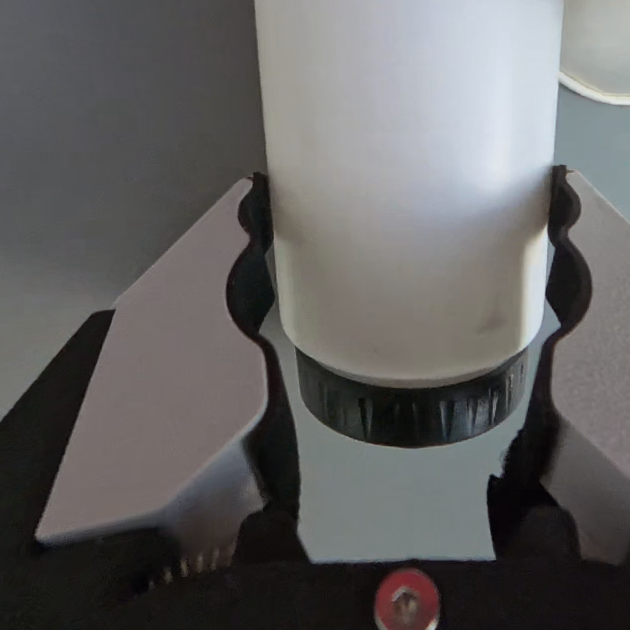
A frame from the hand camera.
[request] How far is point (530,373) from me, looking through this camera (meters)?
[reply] approx. 0.201 meters
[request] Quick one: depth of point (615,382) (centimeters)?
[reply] approx. 7.3 centimeters
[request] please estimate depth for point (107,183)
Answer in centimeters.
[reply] approx. 17.8 centimeters
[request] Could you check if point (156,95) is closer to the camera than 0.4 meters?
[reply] yes
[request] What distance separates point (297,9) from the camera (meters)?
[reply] approx. 0.102 meters
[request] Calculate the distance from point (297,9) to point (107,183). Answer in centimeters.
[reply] approx. 9.7 centimeters
